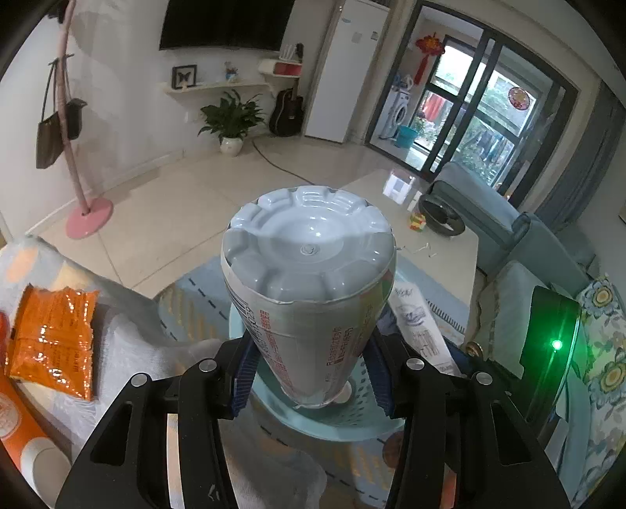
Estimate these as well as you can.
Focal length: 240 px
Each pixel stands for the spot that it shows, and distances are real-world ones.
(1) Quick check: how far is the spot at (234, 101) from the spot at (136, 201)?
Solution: 39.5 inches
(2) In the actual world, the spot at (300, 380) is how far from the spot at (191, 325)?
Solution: 17.5 inches
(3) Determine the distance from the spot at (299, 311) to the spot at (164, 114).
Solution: 71.3 inches
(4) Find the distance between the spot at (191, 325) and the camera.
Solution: 17.8 inches
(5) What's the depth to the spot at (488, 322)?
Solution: 41.4 inches
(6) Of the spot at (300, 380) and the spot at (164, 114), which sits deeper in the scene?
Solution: The spot at (164, 114)
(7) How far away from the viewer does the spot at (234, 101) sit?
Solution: 57.0 inches
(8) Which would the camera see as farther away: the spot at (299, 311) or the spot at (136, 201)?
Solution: The spot at (136, 201)
